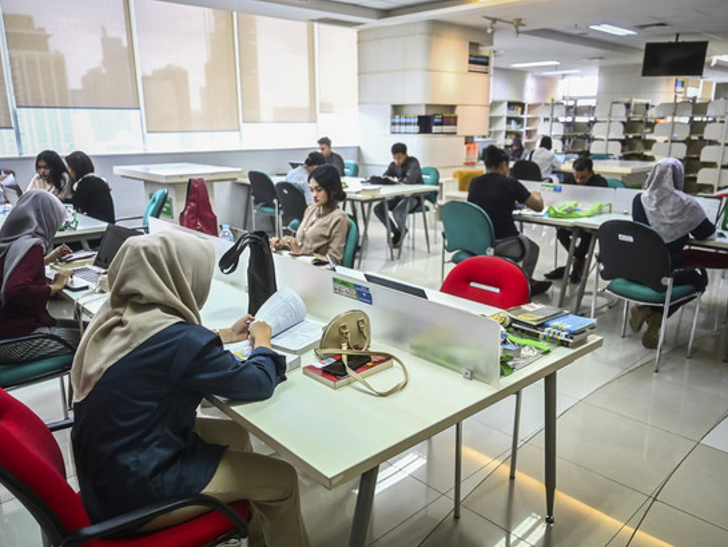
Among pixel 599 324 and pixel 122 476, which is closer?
pixel 122 476

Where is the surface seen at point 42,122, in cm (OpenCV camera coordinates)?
(-354, -166, 611)

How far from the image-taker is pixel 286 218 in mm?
5562

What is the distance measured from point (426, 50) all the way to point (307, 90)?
1.91 meters

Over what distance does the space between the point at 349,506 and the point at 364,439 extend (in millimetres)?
982

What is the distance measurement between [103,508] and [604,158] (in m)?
9.69

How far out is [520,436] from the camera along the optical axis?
2.67 m

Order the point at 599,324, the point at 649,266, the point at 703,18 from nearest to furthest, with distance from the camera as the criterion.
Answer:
the point at 649,266 < the point at 599,324 < the point at 703,18

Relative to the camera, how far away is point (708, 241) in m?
3.51

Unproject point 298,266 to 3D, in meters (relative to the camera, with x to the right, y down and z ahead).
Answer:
(-0.27, -0.03, 2.31)

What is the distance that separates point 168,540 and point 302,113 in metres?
7.68

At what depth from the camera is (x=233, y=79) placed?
750cm

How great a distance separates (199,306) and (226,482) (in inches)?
19.1

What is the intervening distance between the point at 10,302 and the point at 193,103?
17.5 ft

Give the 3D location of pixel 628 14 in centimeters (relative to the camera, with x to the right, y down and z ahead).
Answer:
(345, -338, 712)

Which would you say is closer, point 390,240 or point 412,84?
point 390,240

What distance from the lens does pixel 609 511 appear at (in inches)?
84.2

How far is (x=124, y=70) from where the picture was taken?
654cm

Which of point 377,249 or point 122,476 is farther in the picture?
point 377,249

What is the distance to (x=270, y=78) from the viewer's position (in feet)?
25.8

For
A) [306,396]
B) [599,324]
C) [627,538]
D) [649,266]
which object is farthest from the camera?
[599,324]

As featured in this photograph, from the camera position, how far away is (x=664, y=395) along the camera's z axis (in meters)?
3.06

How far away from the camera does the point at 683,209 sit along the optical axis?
11.3 ft
